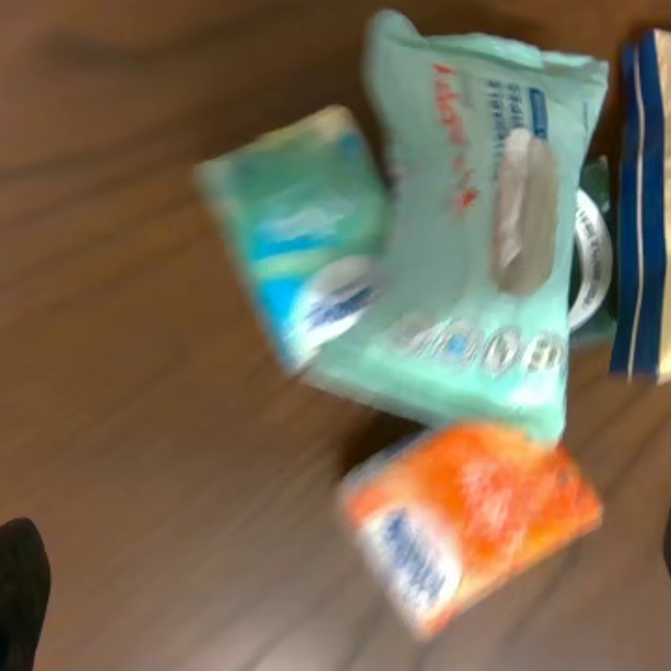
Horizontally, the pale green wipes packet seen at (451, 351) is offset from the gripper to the right.
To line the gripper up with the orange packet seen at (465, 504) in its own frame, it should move 4.0 centimetres right and 6.0 centimetres down.
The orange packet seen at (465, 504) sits 10.9 centimetres from the gripper's fingertips.
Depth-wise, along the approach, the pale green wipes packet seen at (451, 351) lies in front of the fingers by 7.3 centimetres.
